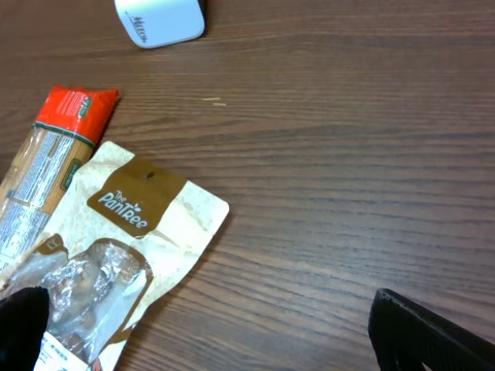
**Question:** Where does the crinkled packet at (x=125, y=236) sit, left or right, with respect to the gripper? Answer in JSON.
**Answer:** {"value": "left"}

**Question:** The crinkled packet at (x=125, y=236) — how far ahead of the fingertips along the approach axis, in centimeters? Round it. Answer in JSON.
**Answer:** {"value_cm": 16}

